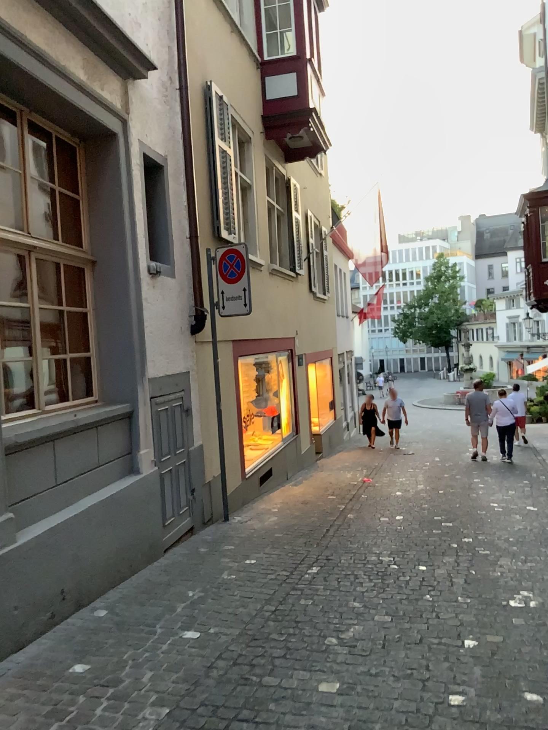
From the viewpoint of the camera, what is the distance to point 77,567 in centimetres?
410

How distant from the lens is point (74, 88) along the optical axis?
4.42m

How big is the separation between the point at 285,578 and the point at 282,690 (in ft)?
5.57

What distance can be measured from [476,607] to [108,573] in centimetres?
261

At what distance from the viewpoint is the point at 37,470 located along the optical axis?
3883mm

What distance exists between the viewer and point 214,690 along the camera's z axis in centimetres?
302

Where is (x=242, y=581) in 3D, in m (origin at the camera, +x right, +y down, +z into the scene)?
(-0.23, 1.72, 4.66)

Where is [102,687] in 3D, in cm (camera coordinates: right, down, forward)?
(-85, 166, 306)

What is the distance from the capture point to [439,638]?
11.5 ft

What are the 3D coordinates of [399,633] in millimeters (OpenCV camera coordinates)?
(751, 1636, 3607)

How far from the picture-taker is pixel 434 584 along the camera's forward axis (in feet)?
14.6

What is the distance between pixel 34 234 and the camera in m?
4.68

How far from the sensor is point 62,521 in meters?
3.97

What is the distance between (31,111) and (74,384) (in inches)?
83.2

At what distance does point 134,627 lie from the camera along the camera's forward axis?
3.81 metres
